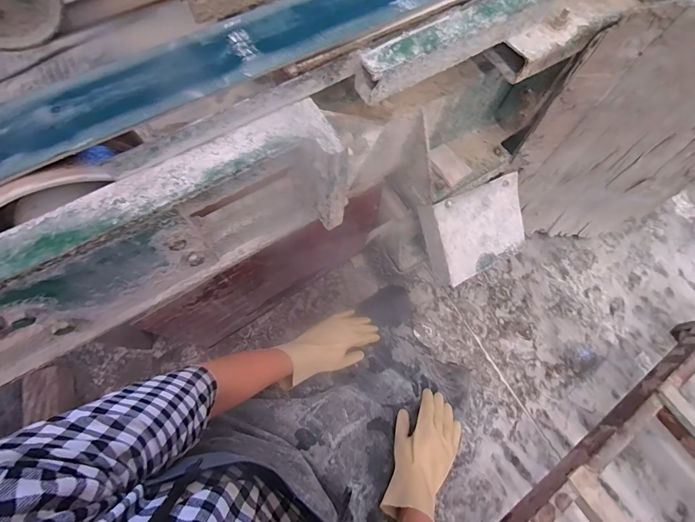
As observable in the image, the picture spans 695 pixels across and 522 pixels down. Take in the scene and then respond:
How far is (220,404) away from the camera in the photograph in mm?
392

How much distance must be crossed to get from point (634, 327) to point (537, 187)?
1.999ft

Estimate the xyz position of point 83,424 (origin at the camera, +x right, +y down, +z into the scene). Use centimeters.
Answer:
(-18.0, 11.1, 23.3)

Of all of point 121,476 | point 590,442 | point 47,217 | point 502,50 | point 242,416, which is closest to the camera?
point 121,476

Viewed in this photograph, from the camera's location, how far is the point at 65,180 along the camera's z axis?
0.424 m

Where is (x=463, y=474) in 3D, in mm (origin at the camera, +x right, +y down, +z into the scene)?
(333, 610, 978)

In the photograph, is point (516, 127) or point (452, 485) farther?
point (452, 485)

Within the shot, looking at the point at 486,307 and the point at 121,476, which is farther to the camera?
the point at 486,307

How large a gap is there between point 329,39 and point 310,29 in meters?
0.035

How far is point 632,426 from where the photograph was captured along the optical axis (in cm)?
87.6

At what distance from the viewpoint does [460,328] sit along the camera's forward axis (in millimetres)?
1122

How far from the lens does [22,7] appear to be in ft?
2.679

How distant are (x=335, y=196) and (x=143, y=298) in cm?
37.4

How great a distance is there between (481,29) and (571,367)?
104.0 cm

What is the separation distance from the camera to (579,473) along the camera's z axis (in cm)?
83.5

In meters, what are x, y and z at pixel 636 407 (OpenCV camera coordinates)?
(0.759, 0.386, 0.897)

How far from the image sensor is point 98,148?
0.456 m

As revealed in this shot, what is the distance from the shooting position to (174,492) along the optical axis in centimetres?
22.0

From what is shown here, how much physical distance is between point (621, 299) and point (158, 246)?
1.388 metres

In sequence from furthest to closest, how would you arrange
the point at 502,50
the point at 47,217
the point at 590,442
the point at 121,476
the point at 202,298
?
1. the point at 590,442
2. the point at 202,298
3. the point at 502,50
4. the point at 47,217
5. the point at 121,476

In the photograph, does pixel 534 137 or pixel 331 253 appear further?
pixel 331 253

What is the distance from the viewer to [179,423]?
29.5 cm

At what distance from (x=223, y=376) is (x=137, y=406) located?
0.124 metres
